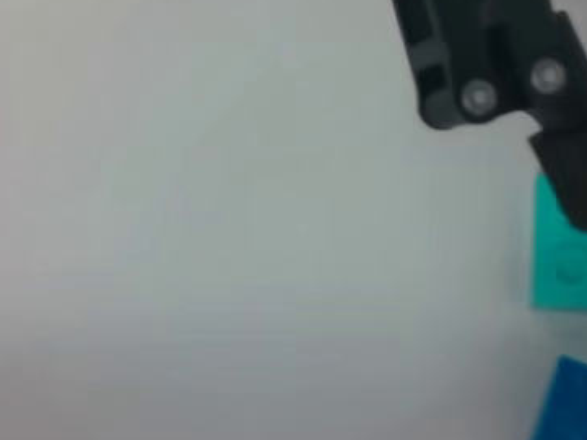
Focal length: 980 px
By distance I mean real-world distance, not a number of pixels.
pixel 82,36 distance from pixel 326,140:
7.3 centimeters
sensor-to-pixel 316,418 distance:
23.6 centimeters
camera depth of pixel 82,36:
26.6 centimeters
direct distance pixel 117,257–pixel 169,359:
3.0 centimeters
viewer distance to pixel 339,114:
25.1 centimeters
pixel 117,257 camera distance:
25.1 centimeters
